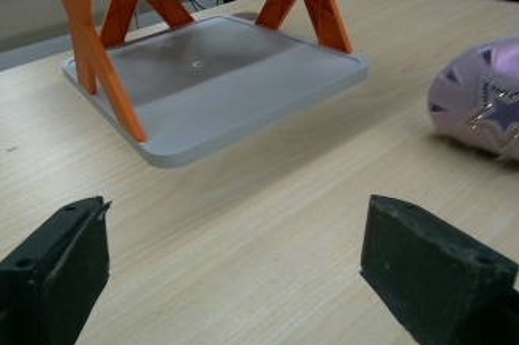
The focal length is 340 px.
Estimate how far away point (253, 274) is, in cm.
17.6
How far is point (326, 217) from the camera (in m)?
0.20
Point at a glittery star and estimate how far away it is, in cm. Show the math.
Location: (508, 114)
Edges: (503, 86), (503, 146)
Size in the image = 146 - 86 = 60 px
Real size ~ 3.5 cm
Distance from the camera = focal length * real size / size in the image = 340 * 3.5 / 60 = 19.8 cm
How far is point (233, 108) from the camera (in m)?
0.28
